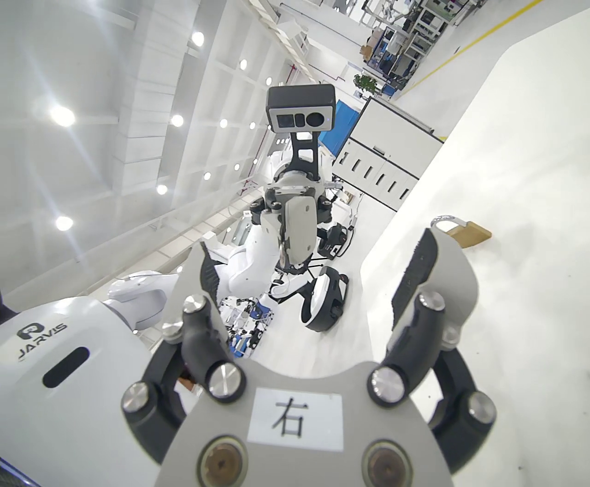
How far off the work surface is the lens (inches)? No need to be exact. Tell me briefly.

The camera is 9 in above the work surface.

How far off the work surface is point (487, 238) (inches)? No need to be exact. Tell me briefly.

Measured up from the work surface, point (487, 238) is at 0 in.

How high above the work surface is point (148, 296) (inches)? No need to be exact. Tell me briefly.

Relative to the work surface, the height of point (148, 296) is 19 in.

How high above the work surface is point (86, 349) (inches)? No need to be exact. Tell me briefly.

Point (86, 349) is 17 in above the work surface.

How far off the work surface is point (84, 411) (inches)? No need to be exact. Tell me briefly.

Relative to the work surface, the height of point (84, 411) is 15 in.

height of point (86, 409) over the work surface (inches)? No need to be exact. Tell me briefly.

Point (86, 409) is 15 in above the work surface.

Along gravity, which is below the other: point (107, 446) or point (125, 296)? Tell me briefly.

Of point (107, 446) and point (125, 296), point (107, 446) is lower.

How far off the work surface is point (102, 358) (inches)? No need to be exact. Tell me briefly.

Point (102, 358) is 16 in above the work surface.

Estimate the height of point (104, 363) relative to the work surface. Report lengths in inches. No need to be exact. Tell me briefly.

Measured up from the work surface, point (104, 363) is at 16 in.

